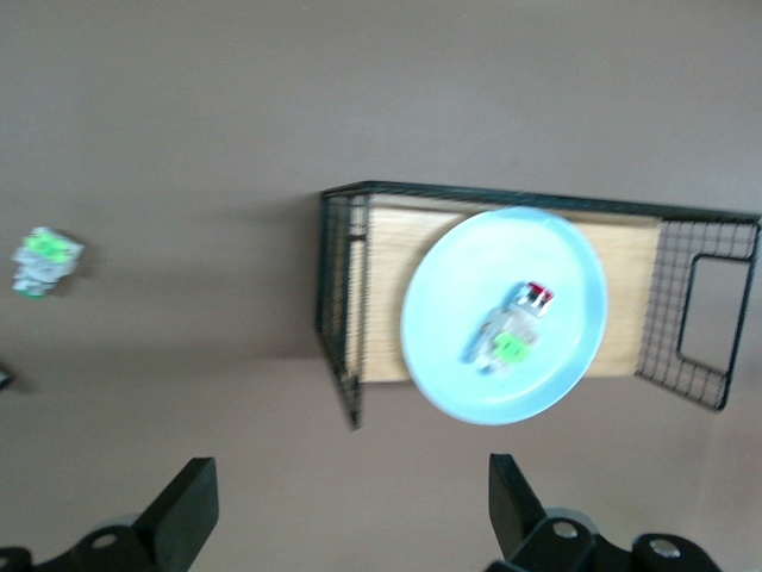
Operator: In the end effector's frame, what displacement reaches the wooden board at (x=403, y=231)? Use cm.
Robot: right: 2.4 centimeters, up: 9.1 centimeters, forward: 20.9 centimeters
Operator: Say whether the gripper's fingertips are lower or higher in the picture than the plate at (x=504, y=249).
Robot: lower
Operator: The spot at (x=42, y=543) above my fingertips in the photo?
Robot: no
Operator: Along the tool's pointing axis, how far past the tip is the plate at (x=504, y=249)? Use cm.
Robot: around 22.7 centimeters
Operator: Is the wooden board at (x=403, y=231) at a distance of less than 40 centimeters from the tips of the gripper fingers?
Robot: yes
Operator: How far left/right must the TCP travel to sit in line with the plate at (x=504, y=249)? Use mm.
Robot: right: 109 millimeters
